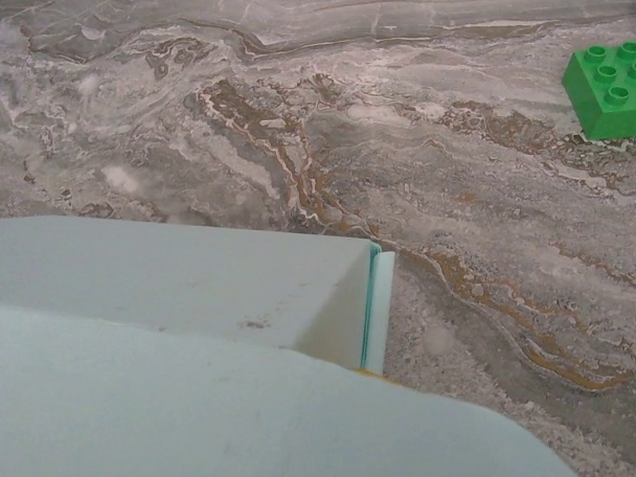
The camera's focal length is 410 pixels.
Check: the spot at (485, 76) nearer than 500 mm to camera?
yes
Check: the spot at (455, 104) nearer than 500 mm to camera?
yes
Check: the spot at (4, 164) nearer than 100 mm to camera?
no
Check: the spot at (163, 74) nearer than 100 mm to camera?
no
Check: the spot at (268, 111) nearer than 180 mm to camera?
no
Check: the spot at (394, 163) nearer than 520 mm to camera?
yes
